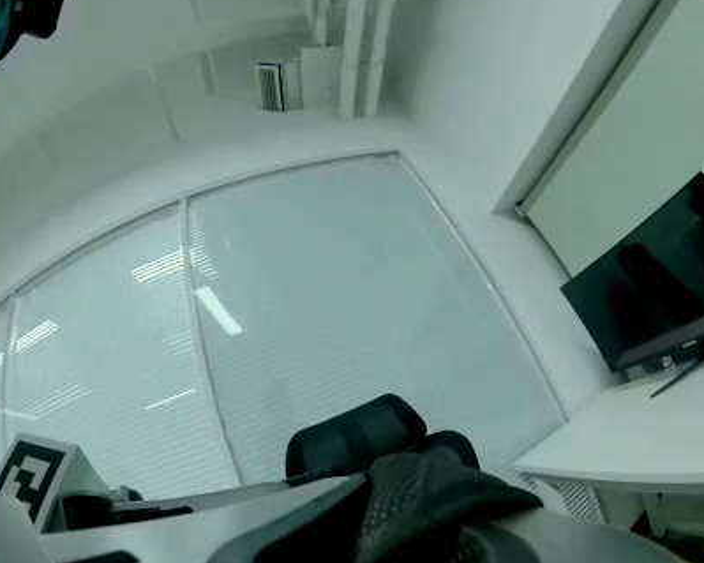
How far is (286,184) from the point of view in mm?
1358

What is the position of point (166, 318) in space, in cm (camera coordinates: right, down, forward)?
(-70.8, 11.2, 91.9)

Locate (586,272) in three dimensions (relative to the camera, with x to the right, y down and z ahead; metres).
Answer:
(0.781, -0.069, 0.721)

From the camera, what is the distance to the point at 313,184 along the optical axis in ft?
4.484

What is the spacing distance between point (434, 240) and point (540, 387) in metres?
0.786

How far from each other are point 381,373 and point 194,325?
27.62 inches

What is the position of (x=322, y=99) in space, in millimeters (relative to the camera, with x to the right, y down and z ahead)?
(-226, -1303, 1816)

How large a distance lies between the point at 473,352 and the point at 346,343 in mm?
485

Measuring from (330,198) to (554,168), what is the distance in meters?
1.079

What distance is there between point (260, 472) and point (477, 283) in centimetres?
110.3

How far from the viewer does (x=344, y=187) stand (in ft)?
4.477

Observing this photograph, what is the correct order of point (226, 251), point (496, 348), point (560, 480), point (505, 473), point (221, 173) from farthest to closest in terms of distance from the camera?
point (221, 173)
point (226, 251)
point (496, 348)
point (505, 473)
point (560, 480)

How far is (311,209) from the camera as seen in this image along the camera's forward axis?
4.149 feet

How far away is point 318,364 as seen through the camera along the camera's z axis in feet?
2.838

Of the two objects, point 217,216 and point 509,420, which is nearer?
point 509,420

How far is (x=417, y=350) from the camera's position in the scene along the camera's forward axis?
35.97 inches

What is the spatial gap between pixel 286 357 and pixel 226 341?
0.749ft

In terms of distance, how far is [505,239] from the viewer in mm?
1244

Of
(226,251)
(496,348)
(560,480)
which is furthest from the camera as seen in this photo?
(226,251)

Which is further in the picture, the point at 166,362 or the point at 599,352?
the point at 599,352

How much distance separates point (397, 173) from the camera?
1468 millimetres

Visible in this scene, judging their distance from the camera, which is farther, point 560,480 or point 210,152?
point 210,152

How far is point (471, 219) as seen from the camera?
4.251 feet
